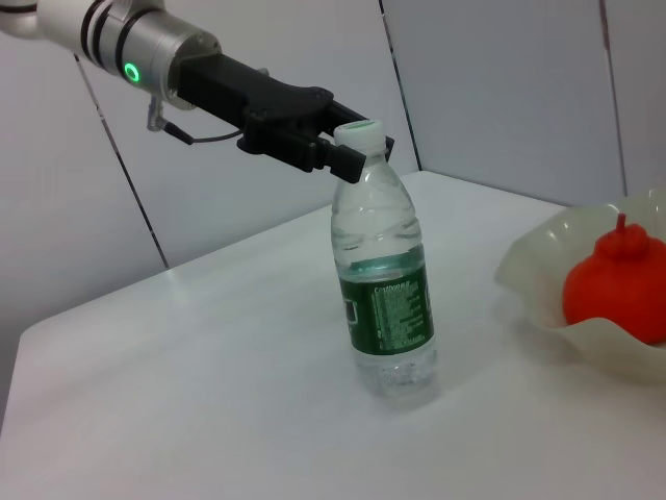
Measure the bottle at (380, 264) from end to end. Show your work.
Actual size ≈ 19.5 cm
Edges: (361, 122), (398, 396)
Apparent size = √((398 − 361)² + (396 − 122)²) = 276 px
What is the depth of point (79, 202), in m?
0.803
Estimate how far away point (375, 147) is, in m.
0.396
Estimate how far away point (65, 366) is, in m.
0.659
